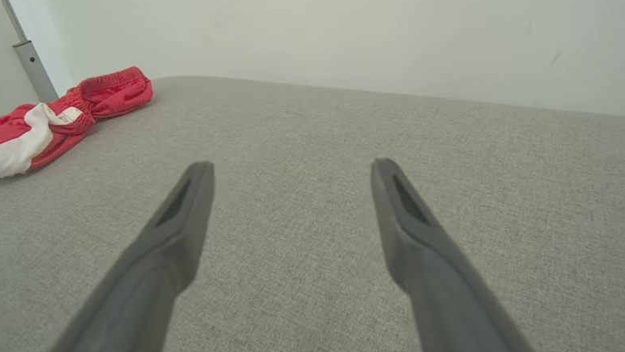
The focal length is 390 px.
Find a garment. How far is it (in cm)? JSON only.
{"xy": [25, 137], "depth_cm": 38.9}
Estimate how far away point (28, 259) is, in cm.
28.0
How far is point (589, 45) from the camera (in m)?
0.445
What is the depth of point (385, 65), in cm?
58.8
